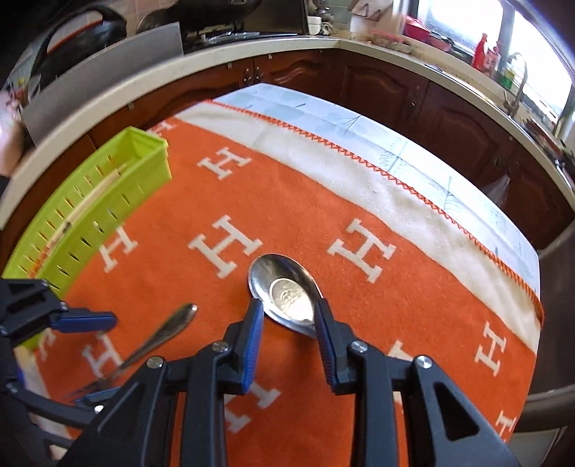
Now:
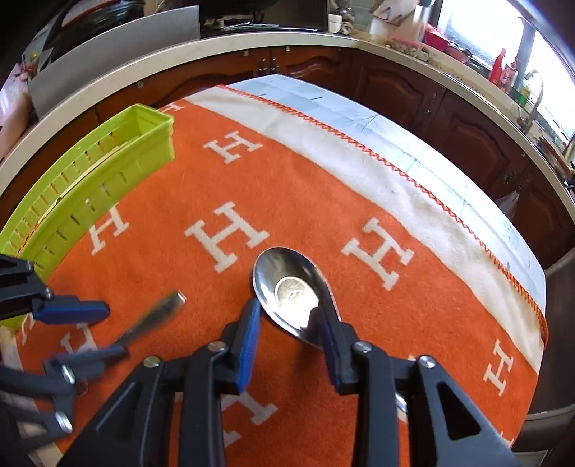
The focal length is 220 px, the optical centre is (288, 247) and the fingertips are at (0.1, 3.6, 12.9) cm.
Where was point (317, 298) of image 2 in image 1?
[307, 295]
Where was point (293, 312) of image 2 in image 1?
[287, 308]
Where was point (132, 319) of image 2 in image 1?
[149, 327]
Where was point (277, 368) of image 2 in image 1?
[278, 357]
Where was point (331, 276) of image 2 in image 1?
[319, 274]
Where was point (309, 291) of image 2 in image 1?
[299, 289]
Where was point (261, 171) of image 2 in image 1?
[251, 184]
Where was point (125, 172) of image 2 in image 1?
[128, 194]
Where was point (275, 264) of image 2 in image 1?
[267, 269]
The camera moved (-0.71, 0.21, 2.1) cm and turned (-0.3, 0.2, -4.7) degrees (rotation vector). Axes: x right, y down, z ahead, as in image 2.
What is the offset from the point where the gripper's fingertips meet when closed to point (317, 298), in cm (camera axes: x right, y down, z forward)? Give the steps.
In image 1: (307, 295)
Lens distortion: small
Corrected for the turn = (307, 295) rotated by (0.3, -0.2, 4.7) degrees = (302, 295)
Parallax in x = 302 - 317 = -15 px
Pixels from centre = 302 - 288 = 14 px
Depth = (focal length * move right - pixels from centre * move ahead) / parallax = (220 * (-0.71) - 14 * 2.1) / (-15) = (-156.2 - 29.4) / (-15) = -185.6 / (-15) = 12.4 cm
Right of the camera = (x - centre x) * depth / focal length = (317 - 288) * 12.4 / 220 = 1.6 cm
Down from the camera = (y - centre y) * depth / focal length = (298 - 247) * 12.4 / 220 = 2.9 cm
From the fingertips = (right, down, depth) - fingertips = (1.6, 2.9, 12.4) - (0.1, 3.6, 12.9) = (1.5, -0.7, -0.5) cm
Is that point where the fingertips would close? yes
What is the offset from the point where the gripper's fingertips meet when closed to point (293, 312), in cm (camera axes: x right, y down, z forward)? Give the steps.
In image 1: (287, 308)
Lens distortion: small
Corrected for the turn = (287, 308) rotated by (0.3, -0.2, 4.7) degrees = (281, 306)
Parallax in x = 281 - 293 = -12 px
Pixels from centre = 281 - 288 = -7 px
Depth = (focal length * move right - pixels from centre * move ahead) / parallax = (220 * (-0.71) - (-7) * 2.1) / (-12) = (-156.2 - (-14.7)) / (-12) = -141.5 / (-12) = 11.8 cm
Right of the camera = (x - centre x) * depth / focal length = (293 - 288) * 11.8 / 220 = 0.3 cm
Down from the camera = (y - centre y) * depth / focal length = (312 - 247) * 11.8 / 220 = 3.5 cm
From the fingertips = (right, down, depth) - fingertips = (0.3, 3.5, 11.8) - (0.1, 3.6, 12.9) = (0.2, -0.1, -1.1) cm
Is that point where the fingertips would close? yes
